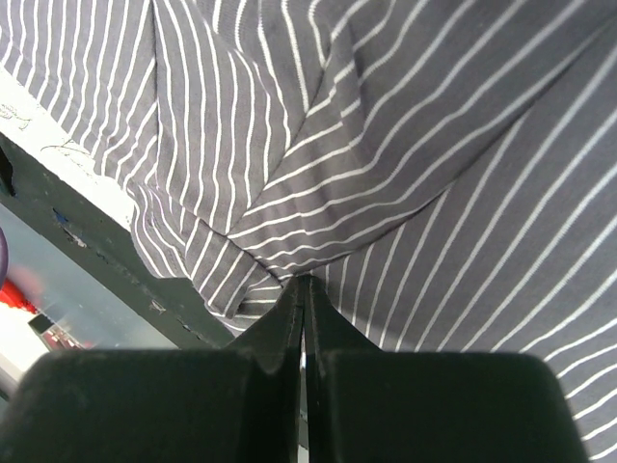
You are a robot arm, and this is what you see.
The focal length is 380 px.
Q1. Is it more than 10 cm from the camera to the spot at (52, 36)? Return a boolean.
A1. true

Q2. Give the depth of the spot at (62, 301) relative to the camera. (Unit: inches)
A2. approximately 18.3 in

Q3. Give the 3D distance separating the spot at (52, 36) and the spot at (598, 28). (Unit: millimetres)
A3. approximately 173 mm

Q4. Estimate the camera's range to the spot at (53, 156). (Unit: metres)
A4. approximately 0.211 m

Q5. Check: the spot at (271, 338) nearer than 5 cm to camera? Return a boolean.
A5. false

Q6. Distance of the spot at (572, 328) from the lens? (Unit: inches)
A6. approximately 4.1 in

